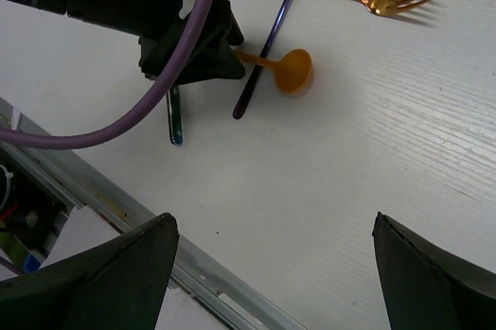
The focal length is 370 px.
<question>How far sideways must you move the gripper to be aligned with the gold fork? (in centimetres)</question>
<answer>right 8.5</answer>
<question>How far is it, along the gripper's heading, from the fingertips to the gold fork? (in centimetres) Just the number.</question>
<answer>23.9</answer>
